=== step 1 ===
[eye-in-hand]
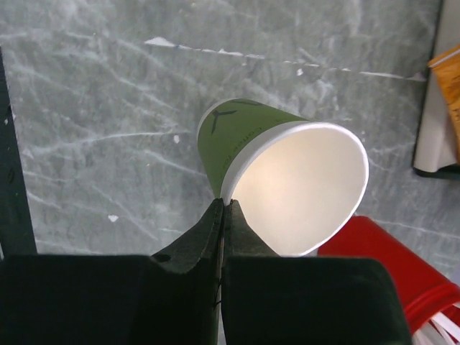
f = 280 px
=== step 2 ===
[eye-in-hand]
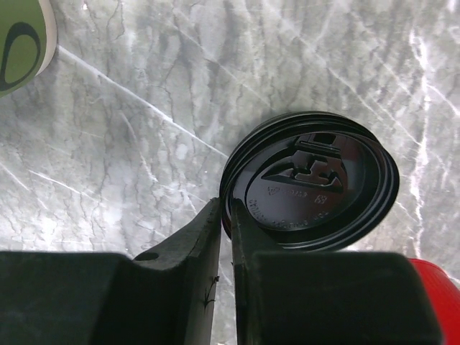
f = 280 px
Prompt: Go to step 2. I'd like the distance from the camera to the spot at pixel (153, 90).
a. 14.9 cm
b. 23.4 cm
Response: a. 14.9 cm

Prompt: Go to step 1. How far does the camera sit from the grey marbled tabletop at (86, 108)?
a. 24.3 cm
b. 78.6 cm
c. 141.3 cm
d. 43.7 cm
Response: a. 24.3 cm

